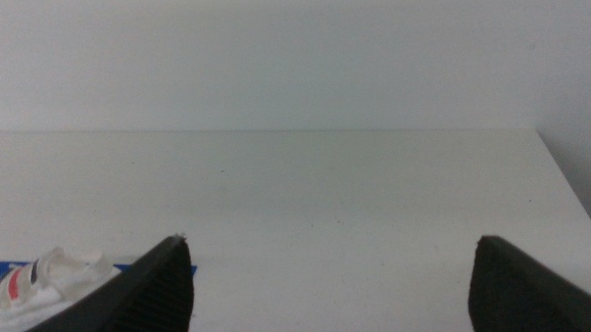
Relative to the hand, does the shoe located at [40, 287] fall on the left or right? Left, I think.
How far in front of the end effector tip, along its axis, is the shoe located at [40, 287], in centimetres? Around 21.8 cm to go.
